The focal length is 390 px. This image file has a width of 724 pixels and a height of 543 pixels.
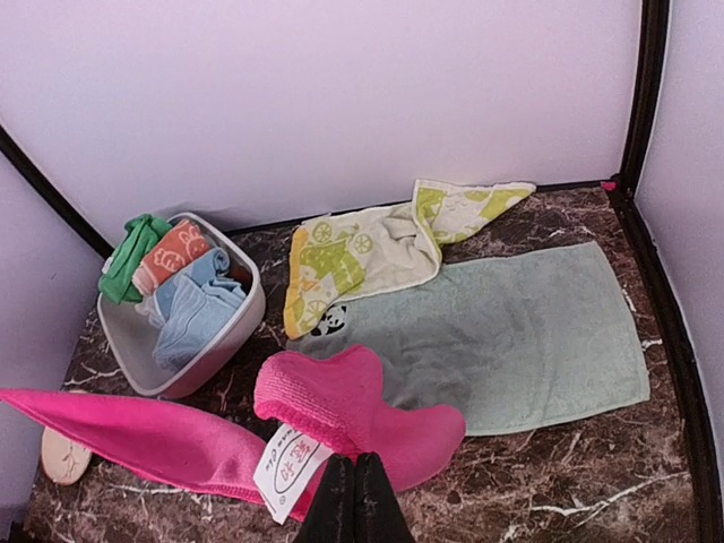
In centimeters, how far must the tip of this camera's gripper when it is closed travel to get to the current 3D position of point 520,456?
37.8

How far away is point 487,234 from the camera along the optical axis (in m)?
0.578

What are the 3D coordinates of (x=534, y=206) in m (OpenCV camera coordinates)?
(0.300, -0.108, 0.582)

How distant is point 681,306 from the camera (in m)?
0.439

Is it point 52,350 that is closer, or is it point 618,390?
point 618,390

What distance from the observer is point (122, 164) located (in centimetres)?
66.7

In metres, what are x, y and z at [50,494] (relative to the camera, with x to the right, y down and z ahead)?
(-0.586, 0.433, 0.507)

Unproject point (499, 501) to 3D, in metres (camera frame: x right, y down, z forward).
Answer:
(0.164, 0.254, 0.356)

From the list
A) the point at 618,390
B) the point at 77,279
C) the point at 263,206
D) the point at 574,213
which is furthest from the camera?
the point at 77,279

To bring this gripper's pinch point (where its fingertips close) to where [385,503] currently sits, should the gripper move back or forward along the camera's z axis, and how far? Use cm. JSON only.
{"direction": "back", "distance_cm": 2.6}

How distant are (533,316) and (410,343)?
0.169 metres

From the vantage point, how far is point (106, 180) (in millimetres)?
706

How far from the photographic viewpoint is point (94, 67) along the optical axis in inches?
19.29

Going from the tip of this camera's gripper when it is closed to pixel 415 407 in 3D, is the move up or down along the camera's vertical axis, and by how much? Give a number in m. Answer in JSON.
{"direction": "down", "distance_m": 0.114}

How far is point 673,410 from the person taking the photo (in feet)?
1.101

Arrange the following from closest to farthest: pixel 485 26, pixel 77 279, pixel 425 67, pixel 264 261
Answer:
pixel 485 26 < pixel 425 67 < pixel 264 261 < pixel 77 279

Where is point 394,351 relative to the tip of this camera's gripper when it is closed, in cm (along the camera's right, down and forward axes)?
(5.6, 5.3, 41.1)

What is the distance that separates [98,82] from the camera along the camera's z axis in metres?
0.514

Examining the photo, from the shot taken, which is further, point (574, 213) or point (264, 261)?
point (264, 261)

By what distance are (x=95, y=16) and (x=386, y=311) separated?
2.115ft

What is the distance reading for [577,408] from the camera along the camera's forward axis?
0.384 meters

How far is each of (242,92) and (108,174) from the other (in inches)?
15.16

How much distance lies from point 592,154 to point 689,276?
0.857 ft

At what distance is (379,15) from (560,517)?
641mm

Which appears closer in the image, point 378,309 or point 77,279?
point 378,309

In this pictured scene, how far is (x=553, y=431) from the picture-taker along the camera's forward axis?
0.382 meters

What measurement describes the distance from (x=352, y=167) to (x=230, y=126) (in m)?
0.220
